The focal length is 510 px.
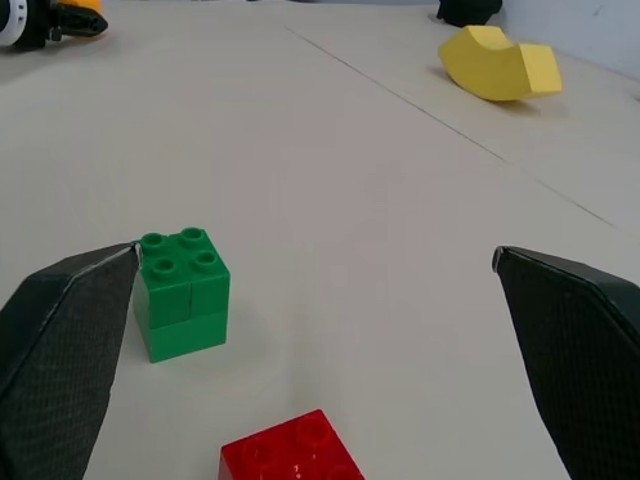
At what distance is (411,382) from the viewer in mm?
208

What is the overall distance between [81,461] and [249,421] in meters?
0.12

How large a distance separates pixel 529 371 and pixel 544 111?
1.594ft

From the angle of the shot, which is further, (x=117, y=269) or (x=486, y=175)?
(x=486, y=175)

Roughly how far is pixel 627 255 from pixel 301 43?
0.41m

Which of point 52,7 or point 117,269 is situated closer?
point 117,269

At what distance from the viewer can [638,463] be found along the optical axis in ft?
0.21

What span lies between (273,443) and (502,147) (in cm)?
34.9

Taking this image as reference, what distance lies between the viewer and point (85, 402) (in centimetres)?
7.2

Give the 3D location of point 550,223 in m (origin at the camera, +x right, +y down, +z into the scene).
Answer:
(0.146, -0.011, 0.331)

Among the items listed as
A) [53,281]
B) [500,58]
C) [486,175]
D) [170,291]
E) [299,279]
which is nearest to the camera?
[53,281]

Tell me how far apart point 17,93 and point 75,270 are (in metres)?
0.37

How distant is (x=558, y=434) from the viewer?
81 mm

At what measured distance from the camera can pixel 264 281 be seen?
24.3 cm

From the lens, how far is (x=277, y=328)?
0.22 metres

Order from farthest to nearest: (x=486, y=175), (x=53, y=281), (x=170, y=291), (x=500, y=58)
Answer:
1. (x=500, y=58)
2. (x=486, y=175)
3. (x=170, y=291)
4. (x=53, y=281)

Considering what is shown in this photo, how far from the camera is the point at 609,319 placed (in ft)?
0.23

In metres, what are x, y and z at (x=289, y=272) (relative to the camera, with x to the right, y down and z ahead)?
(-0.015, 0.016, 0.250)

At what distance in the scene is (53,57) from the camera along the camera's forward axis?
0.43 m

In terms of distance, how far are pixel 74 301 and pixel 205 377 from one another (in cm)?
13.6

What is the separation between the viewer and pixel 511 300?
0.10 meters

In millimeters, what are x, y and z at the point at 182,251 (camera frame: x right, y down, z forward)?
(-53, 4, 193)

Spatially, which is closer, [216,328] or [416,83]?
[216,328]
